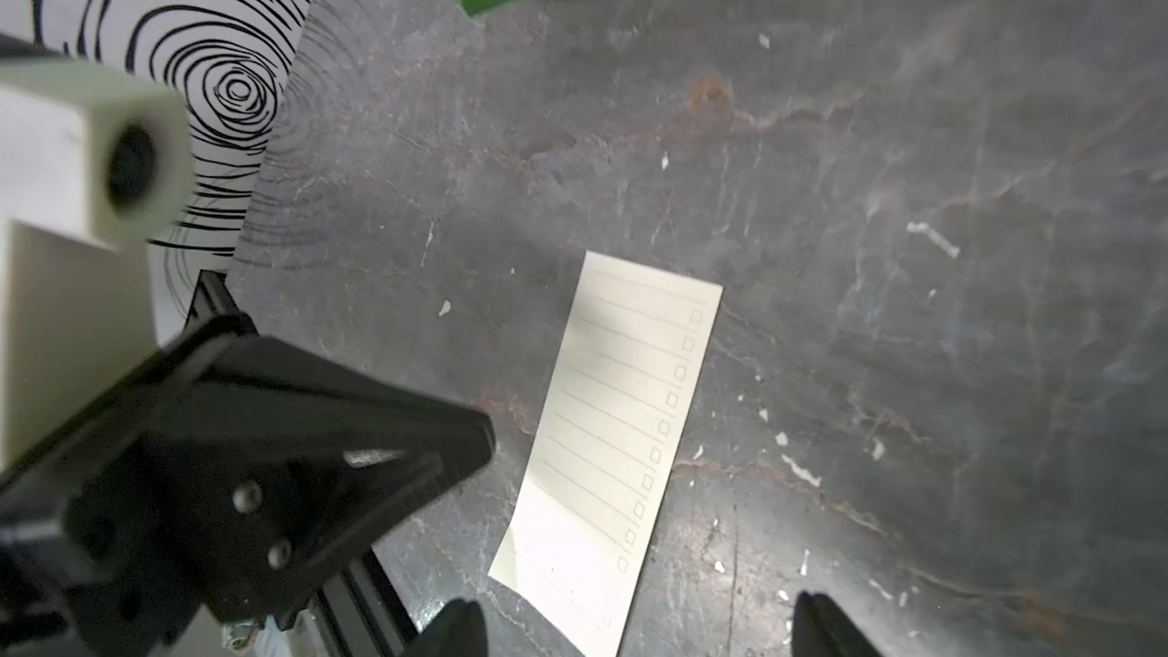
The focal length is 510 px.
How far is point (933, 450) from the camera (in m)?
0.137
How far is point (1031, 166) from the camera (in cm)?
13.3
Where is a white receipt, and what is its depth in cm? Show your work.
Pixel: (639, 324)
Endpoints: (550, 621), (654, 269)
Size in the image = √((654 - 550)² + (621 - 269)²) = 367 px
True size ≈ 13.8 cm
Depth = focal length · true size / size in the image = 510 · 13.8 / 367 = 19.2 cm
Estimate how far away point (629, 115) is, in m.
0.219
